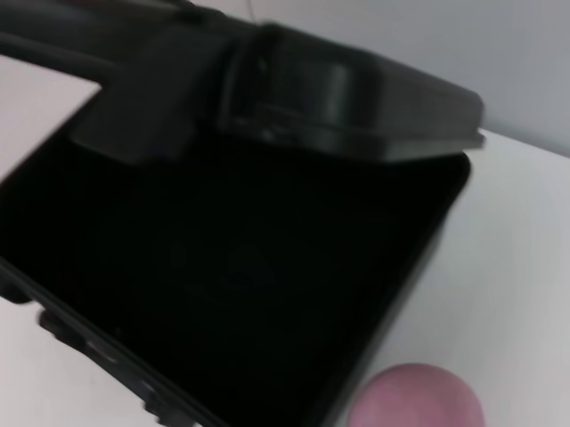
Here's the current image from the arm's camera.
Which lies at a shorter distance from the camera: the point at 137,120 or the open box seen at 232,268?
the point at 137,120

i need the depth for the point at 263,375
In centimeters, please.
approximately 36.7 cm

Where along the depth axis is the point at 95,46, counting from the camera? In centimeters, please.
approximately 17.0 cm

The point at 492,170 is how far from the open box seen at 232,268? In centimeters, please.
approximately 20.7 cm

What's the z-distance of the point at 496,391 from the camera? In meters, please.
approximately 0.344 m

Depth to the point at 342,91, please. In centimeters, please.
approximately 14.6 cm

